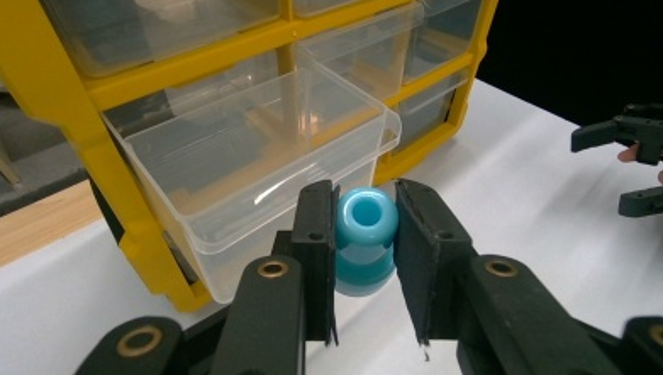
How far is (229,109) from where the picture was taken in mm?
206

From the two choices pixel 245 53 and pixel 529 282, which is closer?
pixel 529 282

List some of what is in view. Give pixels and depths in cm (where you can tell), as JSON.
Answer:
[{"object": "small blue spool", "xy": [365, 241], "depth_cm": 9.0}, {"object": "clear drawer", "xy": [255, 165]}]

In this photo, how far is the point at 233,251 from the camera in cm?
18.0

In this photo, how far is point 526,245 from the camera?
37.5cm

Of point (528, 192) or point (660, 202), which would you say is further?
point (528, 192)

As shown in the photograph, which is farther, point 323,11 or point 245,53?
point 323,11

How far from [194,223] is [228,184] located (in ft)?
0.34

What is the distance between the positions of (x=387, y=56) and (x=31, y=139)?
1.61 meters

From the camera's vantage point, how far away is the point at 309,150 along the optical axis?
268 mm

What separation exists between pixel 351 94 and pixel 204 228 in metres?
0.11

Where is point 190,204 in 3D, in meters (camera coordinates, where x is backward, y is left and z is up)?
(-0.226, 0.087, -0.010)

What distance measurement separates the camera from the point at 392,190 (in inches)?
16.63

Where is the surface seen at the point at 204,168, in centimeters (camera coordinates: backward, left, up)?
(-21.8, 7.6, 1.1)

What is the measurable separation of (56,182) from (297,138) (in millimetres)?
1351

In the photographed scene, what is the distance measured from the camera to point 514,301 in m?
0.06

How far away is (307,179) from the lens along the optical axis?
0.535 ft

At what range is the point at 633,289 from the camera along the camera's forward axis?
34.3 cm
